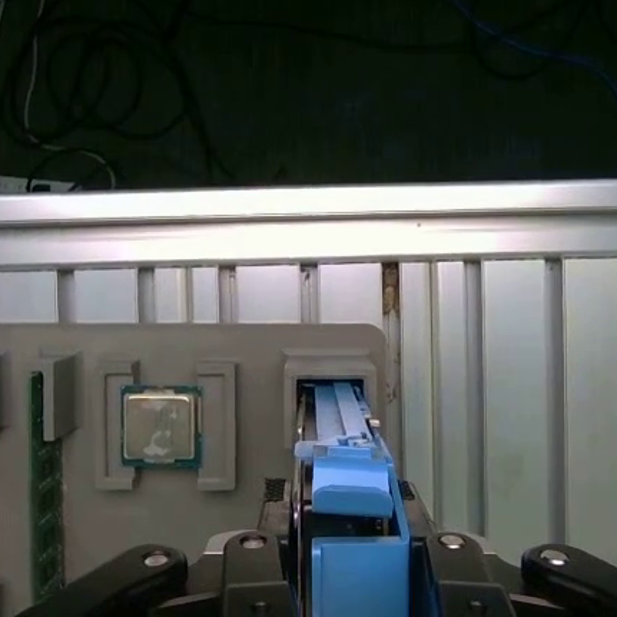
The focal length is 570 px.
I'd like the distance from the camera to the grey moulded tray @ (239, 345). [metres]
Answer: 0.266 m.
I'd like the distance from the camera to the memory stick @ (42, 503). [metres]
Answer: 0.247 m.
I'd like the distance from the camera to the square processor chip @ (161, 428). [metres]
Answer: 0.255 m.
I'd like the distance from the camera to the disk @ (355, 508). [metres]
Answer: 0.123 m.
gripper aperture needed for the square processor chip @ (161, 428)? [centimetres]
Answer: 3.6 cm.
